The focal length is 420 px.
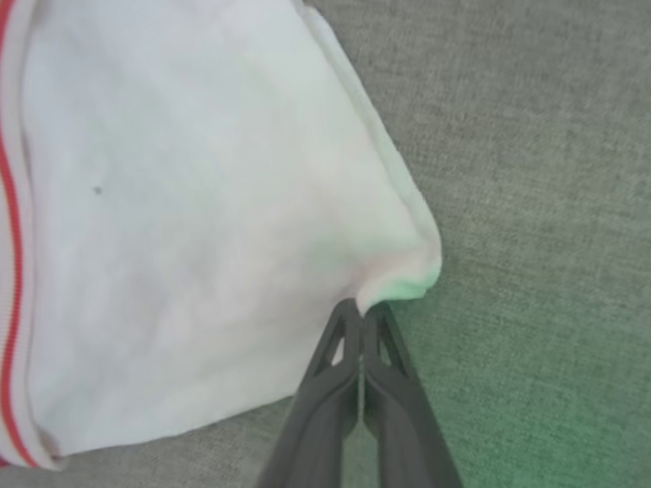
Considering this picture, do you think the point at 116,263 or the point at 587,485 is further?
the point at 116,263

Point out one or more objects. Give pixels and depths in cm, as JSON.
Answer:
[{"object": "garment", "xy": [170, 188], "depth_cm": 11.1}]

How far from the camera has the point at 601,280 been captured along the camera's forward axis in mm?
91

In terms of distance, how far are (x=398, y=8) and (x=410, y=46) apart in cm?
1.1

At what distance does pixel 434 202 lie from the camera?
99 mm

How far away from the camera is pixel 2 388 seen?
0.384ft

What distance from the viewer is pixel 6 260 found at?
0.117 m

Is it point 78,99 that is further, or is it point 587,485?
point 78,99

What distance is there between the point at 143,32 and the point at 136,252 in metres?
0.057

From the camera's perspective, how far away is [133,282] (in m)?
0.112

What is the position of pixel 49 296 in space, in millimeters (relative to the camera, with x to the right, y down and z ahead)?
(-73, 14, 115)

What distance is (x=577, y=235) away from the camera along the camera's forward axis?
0.092 metres

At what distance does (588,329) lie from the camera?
0.091 m

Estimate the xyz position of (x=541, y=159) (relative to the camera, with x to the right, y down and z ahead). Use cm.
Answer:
(5.1, -2.0, 9.4)

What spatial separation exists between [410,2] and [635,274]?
85 millimetres

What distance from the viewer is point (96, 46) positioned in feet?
0.365

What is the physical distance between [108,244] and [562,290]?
0.113m
